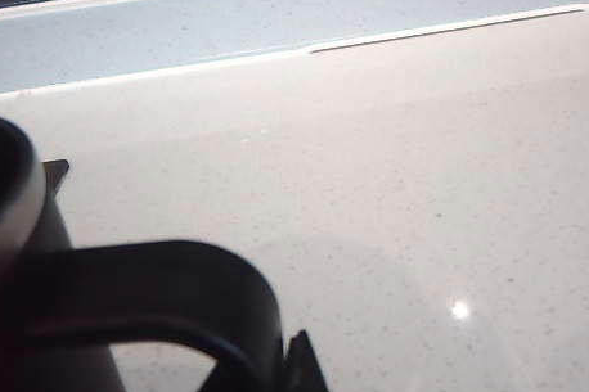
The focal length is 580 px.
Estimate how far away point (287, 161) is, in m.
0.288
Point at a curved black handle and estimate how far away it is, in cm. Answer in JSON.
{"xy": [184, 292], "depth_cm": 7.6}
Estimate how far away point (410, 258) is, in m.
0.218
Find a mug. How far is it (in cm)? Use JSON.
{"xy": [18, 311], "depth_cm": 7.3}
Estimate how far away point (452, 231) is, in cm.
23.0
